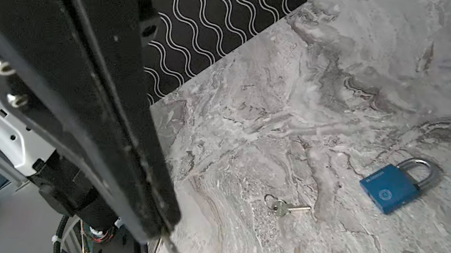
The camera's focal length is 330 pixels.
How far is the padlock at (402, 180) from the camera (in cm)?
32.0
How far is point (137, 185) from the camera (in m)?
0.089
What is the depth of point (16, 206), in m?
0.666
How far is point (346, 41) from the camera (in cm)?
49.9
